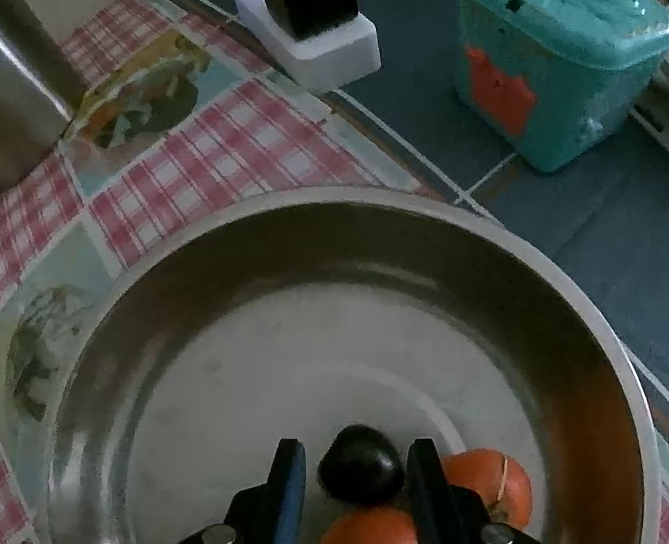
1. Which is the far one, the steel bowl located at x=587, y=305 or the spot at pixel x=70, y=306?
The spot at pixel x=70, y=306 sits farther back.
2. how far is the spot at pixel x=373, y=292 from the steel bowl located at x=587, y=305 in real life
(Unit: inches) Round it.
They're about 3 inches apart.
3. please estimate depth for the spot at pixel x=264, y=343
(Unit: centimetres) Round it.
The camera is 18 centimetres from the spot at pixel x=264, y=343.
